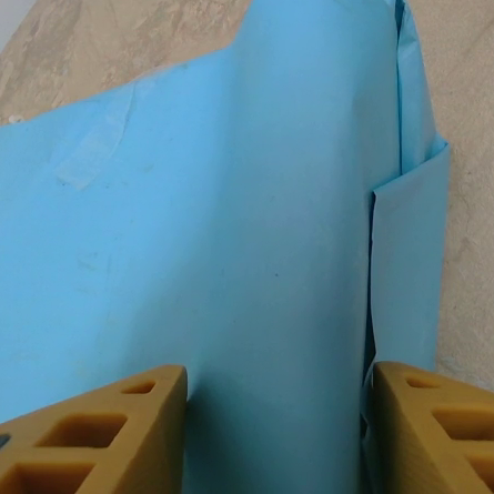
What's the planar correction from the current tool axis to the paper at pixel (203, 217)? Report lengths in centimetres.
Shift 1.9 cm left and 2.6 cm up.
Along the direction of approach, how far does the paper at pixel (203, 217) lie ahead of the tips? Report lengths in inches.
1.2 in forward.
